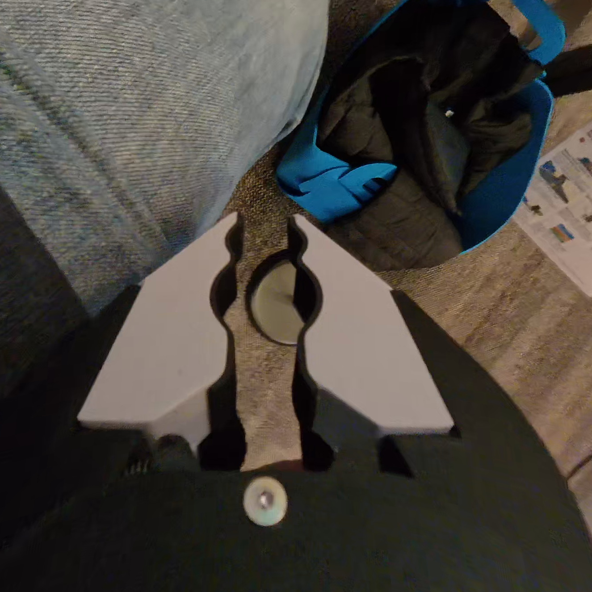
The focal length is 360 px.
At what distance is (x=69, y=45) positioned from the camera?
0.091 meters

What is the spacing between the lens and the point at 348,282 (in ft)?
0.325

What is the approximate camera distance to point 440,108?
632 mm

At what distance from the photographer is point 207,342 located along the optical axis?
79 millimetres

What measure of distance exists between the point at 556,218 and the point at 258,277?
2.008 feet

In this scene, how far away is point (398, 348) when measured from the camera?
82mm

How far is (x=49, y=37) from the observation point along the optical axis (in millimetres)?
87

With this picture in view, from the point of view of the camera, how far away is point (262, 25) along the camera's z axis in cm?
16.1

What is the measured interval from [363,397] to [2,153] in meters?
0.099

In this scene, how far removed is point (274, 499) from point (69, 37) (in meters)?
0.126

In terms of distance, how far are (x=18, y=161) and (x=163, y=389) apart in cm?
6.8

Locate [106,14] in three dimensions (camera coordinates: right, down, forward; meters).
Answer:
(-0.060, -0.090, 0.100)

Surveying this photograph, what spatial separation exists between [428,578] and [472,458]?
0.022 m

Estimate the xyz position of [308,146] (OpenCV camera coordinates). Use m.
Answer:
(0.018, -0.240, 0.551)

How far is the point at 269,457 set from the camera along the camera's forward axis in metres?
1.011

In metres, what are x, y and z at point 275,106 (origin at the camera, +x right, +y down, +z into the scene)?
(-0.012, -0.104, 0.186)

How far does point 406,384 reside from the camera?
2.95 inches
